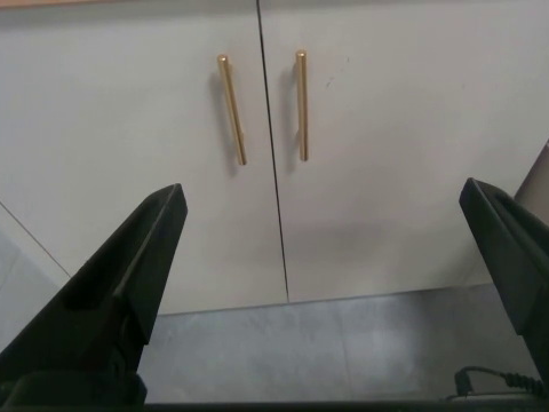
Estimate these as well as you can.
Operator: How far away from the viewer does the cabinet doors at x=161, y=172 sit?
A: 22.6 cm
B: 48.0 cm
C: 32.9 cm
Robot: B: 48.0 cm
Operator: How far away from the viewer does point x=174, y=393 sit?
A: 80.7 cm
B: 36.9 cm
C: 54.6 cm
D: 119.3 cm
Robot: A: 80.7 cm
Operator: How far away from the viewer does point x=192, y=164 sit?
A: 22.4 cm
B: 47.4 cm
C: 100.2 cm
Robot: B: 47.4 cm
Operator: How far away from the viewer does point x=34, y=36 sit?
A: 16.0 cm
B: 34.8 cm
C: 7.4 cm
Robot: B: 34.8 cm
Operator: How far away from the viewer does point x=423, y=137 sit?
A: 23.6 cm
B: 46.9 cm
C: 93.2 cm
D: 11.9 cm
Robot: B: 46.9 cm
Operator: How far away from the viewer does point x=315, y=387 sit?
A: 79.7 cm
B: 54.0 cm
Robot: A: 79.7 cm
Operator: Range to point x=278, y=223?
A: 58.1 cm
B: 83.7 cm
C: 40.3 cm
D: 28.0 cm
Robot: A: 58.1 cm
